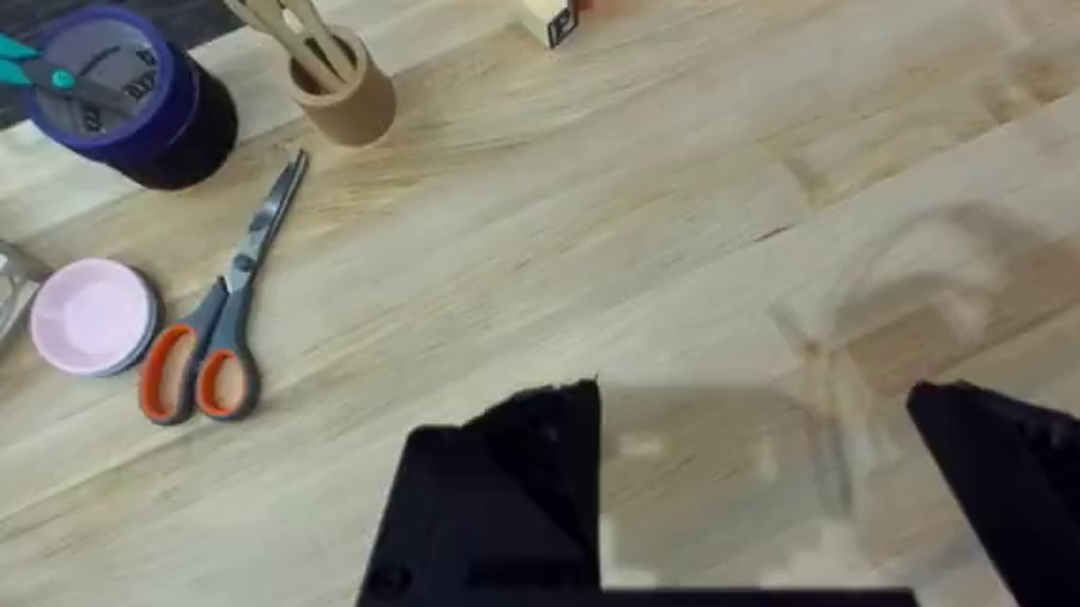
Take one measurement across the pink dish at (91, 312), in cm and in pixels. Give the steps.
True size ≈ 8.1 cm
Opposite edges: (96, 258), (96, 375)
Apparent size = 375 - 258 = 117 px
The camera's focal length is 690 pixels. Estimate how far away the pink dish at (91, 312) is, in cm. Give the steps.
Distance = focal length · true size / apparent size = 690 · 8.1 / 117 = 47.8 cm
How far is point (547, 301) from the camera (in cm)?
47.7
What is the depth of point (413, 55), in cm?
51.2
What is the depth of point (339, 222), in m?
0.491
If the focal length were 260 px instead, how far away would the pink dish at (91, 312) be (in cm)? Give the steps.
Distance = focal length · true size / apparent size = 260 · 8.1 / 117 = 18.0 cm
